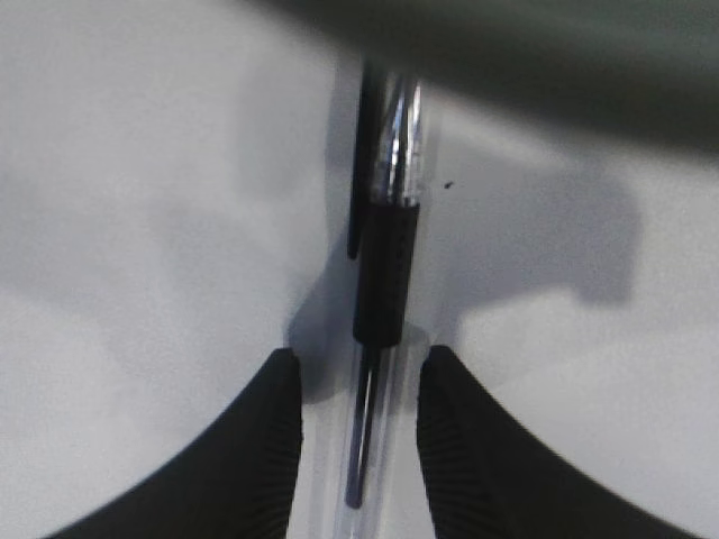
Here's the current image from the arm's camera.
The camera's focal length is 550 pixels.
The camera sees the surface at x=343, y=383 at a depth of 128mm.
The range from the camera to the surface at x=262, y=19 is 101mm.
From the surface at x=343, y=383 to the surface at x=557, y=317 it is 50mm.
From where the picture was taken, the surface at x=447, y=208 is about 112mm away.
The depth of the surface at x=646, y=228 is 112mm.
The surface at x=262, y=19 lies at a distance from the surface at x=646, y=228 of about 85mm.
